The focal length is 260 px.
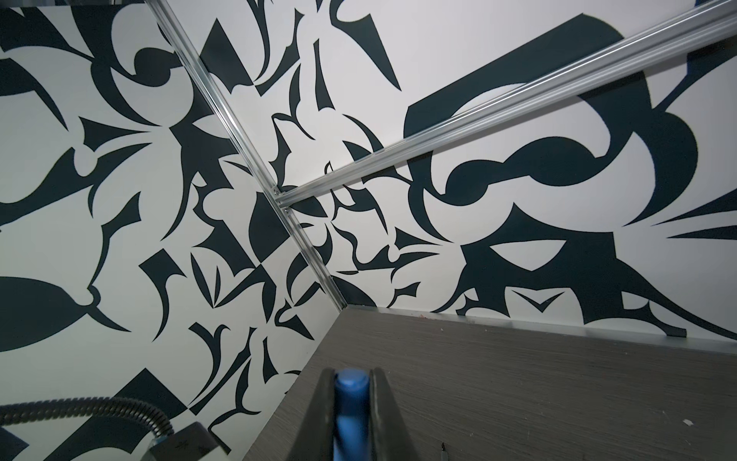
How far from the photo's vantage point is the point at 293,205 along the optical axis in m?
0.797

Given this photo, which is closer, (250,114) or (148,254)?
(148,254)

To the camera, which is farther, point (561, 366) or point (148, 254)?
point (148, 254)

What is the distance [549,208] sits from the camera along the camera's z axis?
0.422m

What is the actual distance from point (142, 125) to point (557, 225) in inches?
34.23

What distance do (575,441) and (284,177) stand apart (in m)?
0.764

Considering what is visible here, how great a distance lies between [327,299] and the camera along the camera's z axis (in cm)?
91.6

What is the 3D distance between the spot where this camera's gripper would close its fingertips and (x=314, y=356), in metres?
0.734

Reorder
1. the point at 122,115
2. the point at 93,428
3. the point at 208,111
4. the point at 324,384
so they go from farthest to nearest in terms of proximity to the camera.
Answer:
the point at 208,111 → the point at 122,115 → the point at 93,428 → the point at 324,384

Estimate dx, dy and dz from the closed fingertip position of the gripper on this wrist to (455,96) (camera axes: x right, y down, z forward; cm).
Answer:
(16.3, -25.2, 31.0)

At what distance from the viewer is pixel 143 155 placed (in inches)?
23.18

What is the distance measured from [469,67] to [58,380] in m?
0.852

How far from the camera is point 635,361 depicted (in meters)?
0.398

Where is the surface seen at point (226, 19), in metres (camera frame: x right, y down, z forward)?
(-0.269, -0.433, 0.556)

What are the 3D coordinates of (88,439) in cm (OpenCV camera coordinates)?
(-49.6, 36.3, 48.3)

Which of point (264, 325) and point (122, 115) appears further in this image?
point (264, 325)

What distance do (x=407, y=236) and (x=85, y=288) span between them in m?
0.668

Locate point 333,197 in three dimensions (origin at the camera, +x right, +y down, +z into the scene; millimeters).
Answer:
(-49, -87, 680)

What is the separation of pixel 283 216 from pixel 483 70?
62.4cm

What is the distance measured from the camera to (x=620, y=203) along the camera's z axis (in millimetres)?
369

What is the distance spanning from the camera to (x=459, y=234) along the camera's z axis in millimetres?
539

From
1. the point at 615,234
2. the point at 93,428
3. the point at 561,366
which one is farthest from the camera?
the point at 93,428

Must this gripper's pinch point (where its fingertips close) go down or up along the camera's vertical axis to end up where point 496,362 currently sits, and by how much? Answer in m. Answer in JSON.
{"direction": "down", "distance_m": 0.183}

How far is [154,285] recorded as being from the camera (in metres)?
0.578

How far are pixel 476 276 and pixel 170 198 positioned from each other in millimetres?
730

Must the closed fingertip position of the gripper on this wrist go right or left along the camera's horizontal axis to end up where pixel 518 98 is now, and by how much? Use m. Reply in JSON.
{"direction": "right", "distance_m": 0.221}

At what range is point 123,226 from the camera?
21.70 inches
